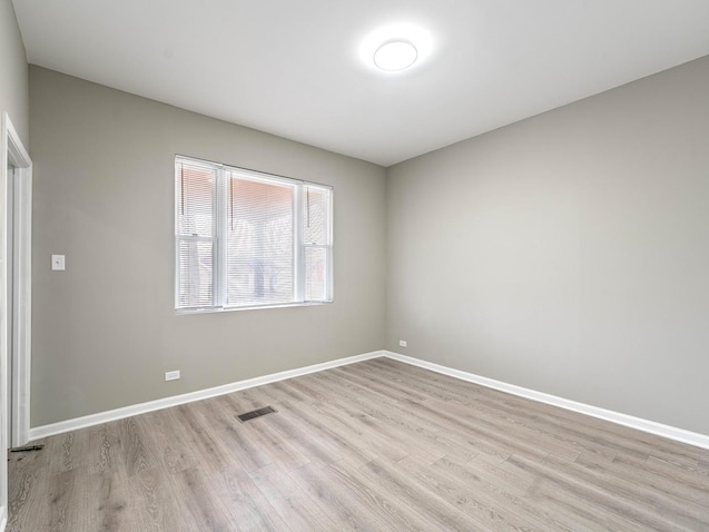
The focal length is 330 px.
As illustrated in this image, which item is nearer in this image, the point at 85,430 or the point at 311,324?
the point at 85,430

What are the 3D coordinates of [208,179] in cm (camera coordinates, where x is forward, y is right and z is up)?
(350, -156, 92)

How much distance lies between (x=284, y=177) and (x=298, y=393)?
2.54 m

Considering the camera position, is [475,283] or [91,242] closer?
[91,242]

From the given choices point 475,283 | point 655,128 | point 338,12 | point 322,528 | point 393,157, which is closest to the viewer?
point 322,528

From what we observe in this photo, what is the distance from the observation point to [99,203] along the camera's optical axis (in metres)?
2.87

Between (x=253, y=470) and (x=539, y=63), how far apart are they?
3680mm

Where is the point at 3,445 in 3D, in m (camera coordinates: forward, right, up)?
(1.79, -1.92, -0.99)

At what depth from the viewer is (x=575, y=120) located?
3134 millimetres

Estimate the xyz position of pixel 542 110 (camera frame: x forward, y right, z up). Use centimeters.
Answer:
(332, 191, 158)

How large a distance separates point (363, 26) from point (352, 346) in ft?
12.4

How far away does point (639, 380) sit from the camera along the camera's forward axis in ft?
9.09

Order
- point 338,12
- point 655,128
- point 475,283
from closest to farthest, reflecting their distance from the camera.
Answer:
point 338,12 → point 655,128 → point 475,283

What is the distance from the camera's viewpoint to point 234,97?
309 cm

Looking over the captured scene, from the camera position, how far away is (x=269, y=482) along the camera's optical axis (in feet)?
6.79

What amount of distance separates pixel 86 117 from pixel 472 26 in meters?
3.18

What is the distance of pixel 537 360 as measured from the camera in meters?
3.40

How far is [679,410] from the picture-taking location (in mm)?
2570

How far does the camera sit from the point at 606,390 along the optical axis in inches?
116

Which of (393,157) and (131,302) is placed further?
(393,157)

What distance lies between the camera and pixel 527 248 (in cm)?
351

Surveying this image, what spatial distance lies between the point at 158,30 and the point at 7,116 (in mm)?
1061

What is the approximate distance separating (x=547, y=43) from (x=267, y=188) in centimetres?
300
